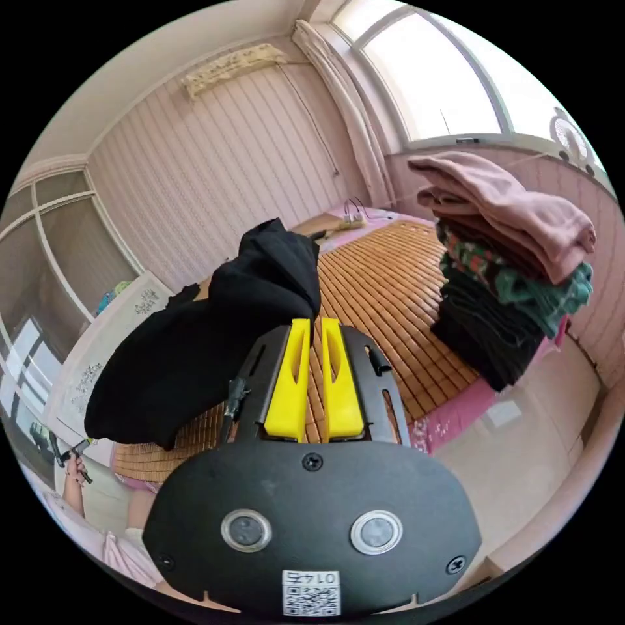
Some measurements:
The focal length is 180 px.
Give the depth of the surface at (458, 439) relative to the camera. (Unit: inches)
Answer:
It's about 8.9 inches away.
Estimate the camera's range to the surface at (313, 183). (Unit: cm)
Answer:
Estimated at 151.4 centimeters.
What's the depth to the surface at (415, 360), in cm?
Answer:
Close to 33.9 centimeters.
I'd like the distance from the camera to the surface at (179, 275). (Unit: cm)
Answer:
The surface at (179, 275) sits about 166.0 centimeters away.
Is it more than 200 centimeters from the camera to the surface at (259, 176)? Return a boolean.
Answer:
false
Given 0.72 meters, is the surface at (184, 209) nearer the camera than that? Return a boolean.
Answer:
false
